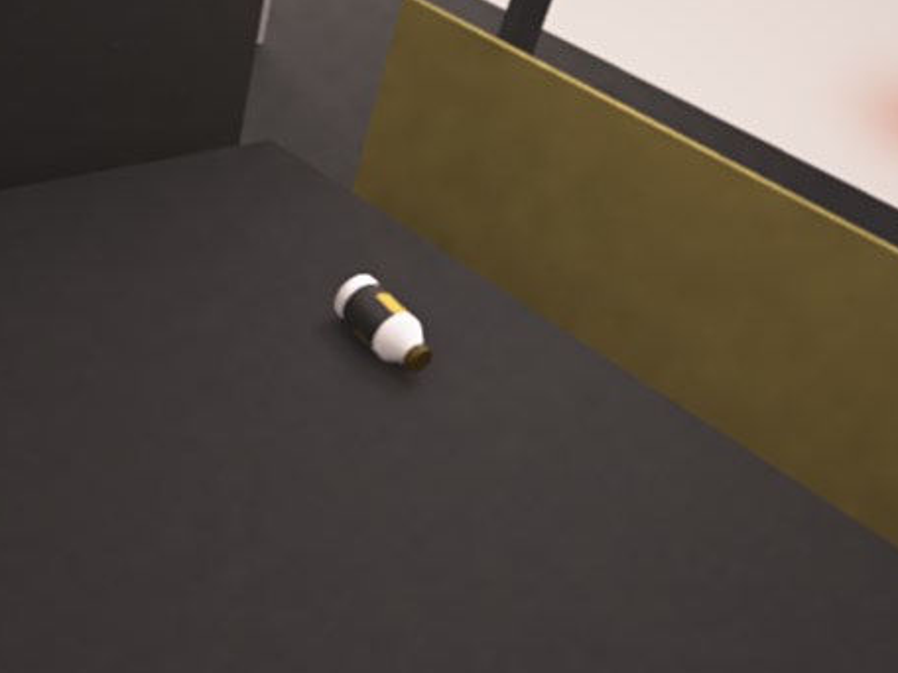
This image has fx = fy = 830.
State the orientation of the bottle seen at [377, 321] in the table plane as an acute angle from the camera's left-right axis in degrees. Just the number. 49
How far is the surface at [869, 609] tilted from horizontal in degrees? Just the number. 0
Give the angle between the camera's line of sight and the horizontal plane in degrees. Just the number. 33
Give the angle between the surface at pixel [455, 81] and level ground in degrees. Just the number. 90
